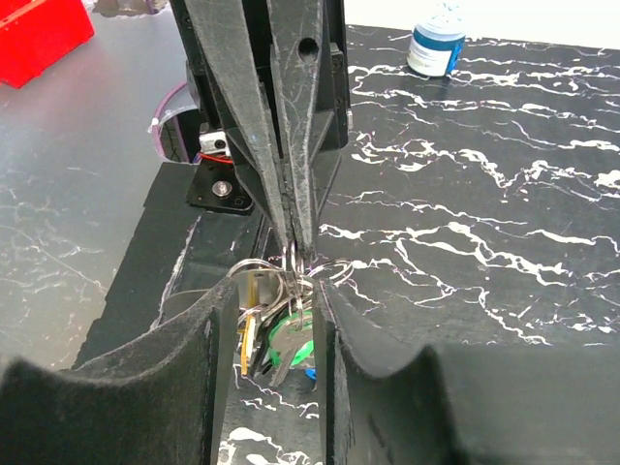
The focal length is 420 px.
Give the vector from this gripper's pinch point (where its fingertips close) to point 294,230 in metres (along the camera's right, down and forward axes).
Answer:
(0.007, -0.020, 0.011)

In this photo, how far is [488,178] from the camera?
1.500ft

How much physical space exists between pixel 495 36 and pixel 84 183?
58.7 centimetres

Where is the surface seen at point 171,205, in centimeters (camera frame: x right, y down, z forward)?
(-14.1, -2.7, 42.5)

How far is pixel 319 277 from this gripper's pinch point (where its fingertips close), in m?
0.232

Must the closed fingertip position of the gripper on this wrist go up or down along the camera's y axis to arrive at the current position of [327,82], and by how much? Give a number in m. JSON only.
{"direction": "up", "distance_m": 0.086}

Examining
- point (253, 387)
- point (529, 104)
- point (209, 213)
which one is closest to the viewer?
point (253, 387)

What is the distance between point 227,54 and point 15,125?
473 mm

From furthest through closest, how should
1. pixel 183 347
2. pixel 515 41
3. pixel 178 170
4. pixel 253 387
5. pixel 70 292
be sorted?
pixel 515 41 → pixel 178 170 → pixel 70 292 → pixel 253 387 → pixel 183 347

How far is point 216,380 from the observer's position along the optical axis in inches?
4.32

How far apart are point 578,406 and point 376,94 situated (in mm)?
542

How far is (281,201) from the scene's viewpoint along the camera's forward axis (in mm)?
157

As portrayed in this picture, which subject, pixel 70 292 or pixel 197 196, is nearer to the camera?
pixel 70 292

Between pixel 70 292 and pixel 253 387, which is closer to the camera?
pixel 253 387

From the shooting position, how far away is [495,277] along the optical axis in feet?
1.273

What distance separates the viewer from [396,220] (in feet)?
1.388

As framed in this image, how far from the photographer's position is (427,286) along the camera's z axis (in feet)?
1.251

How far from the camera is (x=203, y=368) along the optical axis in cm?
9.6

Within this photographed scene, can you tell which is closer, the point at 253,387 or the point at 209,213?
the point at 253,387

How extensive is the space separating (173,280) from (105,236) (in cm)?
9.0

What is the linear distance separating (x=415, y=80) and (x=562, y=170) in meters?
0.209

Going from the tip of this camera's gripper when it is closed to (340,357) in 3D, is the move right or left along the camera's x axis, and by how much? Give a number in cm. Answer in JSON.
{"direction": "right", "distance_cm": 1.9}

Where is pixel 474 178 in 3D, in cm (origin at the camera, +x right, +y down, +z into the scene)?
(17.6, -5.8, 45.7)

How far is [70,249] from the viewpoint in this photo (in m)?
0.394

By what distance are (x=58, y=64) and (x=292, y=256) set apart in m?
0.583

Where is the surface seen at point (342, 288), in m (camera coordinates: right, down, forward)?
(0.029, 0.050, 0.378)

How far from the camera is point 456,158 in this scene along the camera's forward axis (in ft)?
1.555
